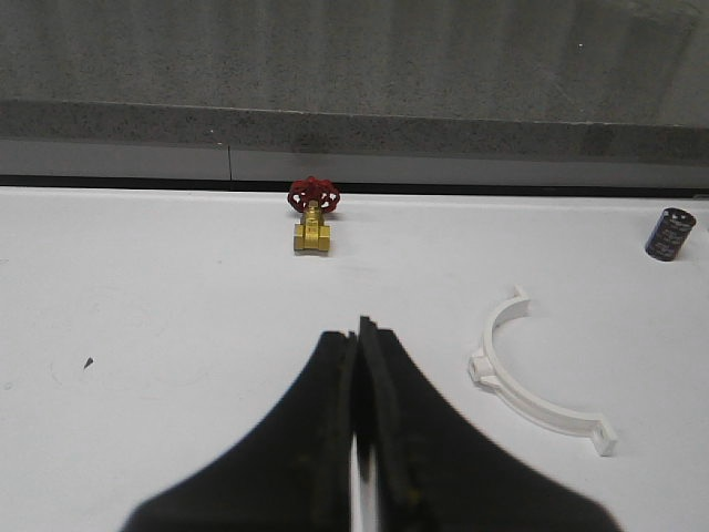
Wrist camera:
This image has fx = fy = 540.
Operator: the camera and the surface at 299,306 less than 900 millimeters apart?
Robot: Yes.
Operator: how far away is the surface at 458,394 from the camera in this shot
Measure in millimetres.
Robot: Around 406 millimeters.
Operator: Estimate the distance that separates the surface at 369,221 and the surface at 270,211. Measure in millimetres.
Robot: Around 103 millimeters.
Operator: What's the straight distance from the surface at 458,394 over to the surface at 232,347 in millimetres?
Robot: Around 175 millimeters.
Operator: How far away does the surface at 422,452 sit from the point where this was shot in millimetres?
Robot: Around 72 millimeters.
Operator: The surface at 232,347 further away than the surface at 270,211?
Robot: No.
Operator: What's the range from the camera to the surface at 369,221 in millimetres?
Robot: Around 565 millimeters.
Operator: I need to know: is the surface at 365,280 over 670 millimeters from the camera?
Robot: No.
